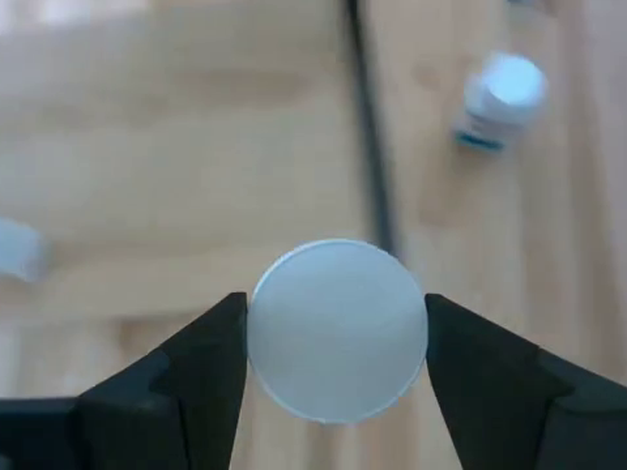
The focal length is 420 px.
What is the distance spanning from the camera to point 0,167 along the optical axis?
0.812ft

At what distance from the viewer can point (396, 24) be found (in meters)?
0.416

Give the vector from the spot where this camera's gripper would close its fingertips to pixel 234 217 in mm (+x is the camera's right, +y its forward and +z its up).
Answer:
(-50, 125, 30)

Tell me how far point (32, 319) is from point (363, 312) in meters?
0.215

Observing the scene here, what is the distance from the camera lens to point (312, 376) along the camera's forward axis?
0.327 feet

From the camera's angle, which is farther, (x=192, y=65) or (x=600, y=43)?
(x=600, y=43)

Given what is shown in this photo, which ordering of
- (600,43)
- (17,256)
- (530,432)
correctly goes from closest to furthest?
(530,432), (17,256), (600,43)

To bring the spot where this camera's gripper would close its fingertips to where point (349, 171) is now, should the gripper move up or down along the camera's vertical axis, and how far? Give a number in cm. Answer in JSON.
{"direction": "up", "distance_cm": 5.5}

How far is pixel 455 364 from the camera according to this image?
3.42 inches

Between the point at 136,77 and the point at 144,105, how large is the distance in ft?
0.064

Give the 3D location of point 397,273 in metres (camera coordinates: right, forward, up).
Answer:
(0.020, 0.102, -0.009)

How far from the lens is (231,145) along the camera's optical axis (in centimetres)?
24.3

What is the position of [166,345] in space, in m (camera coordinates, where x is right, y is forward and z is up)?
(-0.027, 0.076, -0.020)

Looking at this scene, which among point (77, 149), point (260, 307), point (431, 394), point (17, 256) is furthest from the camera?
point (431, 394)

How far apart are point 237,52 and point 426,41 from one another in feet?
0.765

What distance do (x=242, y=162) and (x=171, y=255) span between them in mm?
65

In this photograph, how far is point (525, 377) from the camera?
0.215ft

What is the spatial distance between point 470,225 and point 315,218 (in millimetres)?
197

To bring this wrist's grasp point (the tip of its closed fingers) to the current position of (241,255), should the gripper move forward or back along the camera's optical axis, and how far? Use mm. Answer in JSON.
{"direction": "forward", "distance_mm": 121}

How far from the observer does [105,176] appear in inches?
9.57

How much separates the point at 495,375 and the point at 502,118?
0.968 ft

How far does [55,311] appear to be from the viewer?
22.9cm

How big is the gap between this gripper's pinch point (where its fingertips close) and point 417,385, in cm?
27.6

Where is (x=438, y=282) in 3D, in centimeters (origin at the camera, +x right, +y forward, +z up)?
(10.6, 36.7, -4.1)

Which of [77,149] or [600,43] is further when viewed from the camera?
[600,43]

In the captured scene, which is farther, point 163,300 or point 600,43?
point 600,43

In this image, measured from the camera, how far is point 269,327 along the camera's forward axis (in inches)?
3.96
